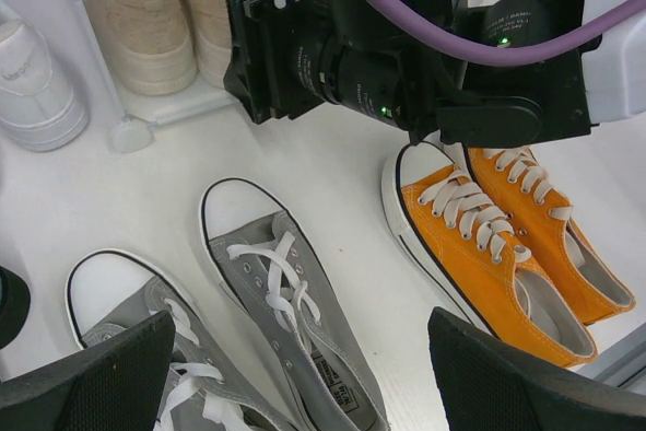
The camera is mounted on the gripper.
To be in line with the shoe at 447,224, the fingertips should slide 5 inches right.
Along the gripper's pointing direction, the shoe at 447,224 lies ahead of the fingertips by 8 inches.
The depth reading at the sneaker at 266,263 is 13 inches.
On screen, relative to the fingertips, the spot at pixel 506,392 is lower.
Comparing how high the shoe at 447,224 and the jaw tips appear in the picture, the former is higher.
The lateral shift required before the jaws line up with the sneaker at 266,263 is 1 inch left.
